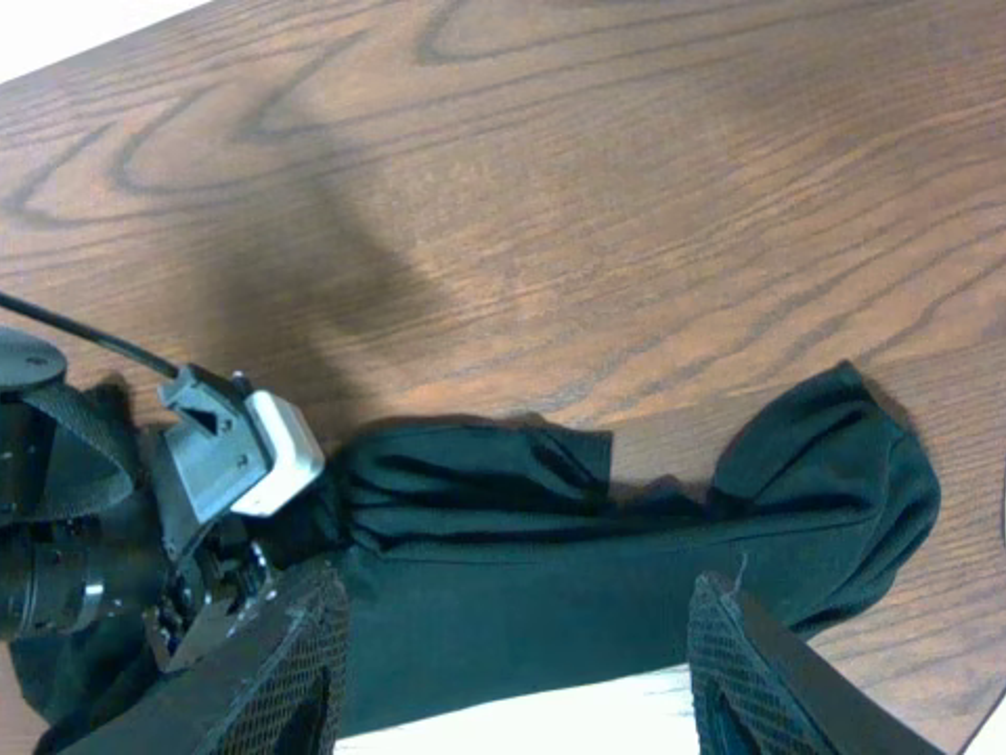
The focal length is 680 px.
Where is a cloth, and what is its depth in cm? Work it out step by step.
Position in the image: (518, 579)
Edge pixels: (582, 432), (634, 672)
Size in pixels = √((634 − 582)² + (672 − 432)²) = 246 px
Physical size ≈ 13.5 cm
Distance = focal length × physical size / size in pixels = 680 × 13.5 / 246 = 37.3 cm
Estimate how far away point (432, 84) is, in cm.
43.4
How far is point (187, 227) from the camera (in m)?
0.468
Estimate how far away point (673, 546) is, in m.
0.367
